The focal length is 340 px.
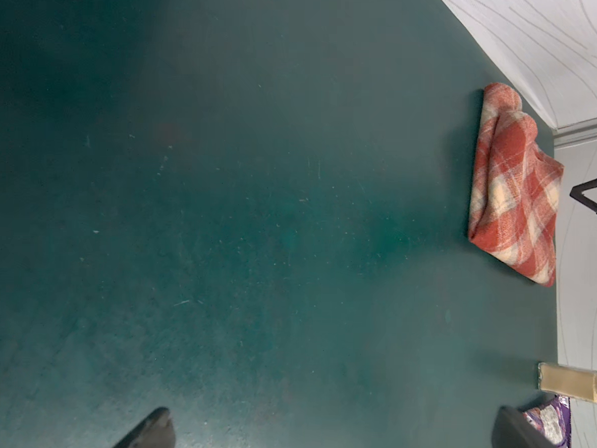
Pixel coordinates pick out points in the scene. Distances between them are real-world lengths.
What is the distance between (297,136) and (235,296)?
127mm

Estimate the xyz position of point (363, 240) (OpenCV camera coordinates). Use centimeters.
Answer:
(6.1, 1.5, 30.4)

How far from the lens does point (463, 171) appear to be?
416mm

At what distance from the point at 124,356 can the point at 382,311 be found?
0.208m

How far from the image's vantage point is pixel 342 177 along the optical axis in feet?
0.980

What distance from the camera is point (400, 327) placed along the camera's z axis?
320 mm

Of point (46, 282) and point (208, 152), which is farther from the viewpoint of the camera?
point (208, 152)

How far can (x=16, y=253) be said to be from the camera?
176 mm

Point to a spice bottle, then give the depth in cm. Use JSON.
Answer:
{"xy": [580, 383], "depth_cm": 44.7}

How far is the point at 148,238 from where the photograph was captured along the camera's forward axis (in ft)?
0.682

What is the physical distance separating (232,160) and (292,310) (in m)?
0.110

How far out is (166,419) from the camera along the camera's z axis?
93 millimetres

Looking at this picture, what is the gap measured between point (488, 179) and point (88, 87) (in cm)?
42.1

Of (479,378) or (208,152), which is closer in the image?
(208,152)

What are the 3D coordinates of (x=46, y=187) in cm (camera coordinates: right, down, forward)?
(-12.5, -1.7, 18.6)

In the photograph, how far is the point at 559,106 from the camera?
59.8 cm

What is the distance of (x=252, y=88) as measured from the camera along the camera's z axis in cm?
25.9

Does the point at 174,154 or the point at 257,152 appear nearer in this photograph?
the point at 174,154
